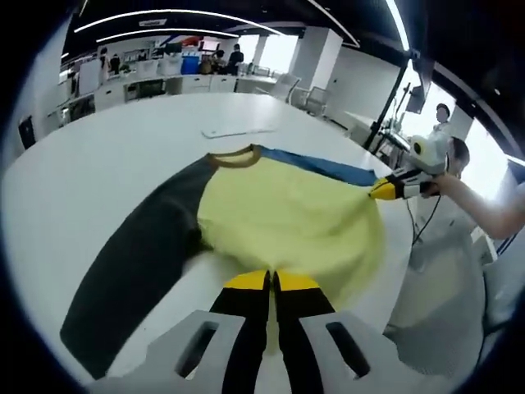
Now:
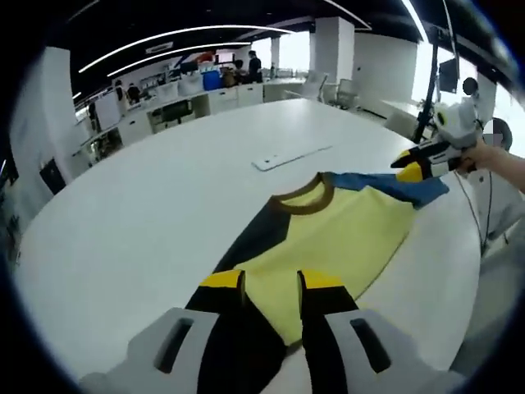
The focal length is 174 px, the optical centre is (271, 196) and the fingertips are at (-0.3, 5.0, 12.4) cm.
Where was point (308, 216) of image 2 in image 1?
[232, 169]
